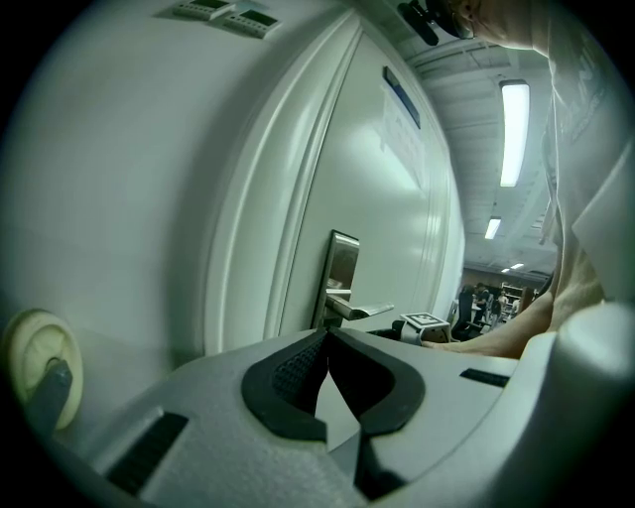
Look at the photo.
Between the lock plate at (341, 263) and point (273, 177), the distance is 17.7 centimetres.
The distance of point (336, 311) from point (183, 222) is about 25.0 centimetres.
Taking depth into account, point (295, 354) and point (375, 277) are 32.3 centimetres apart.
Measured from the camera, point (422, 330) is 18.4 centimetres away.
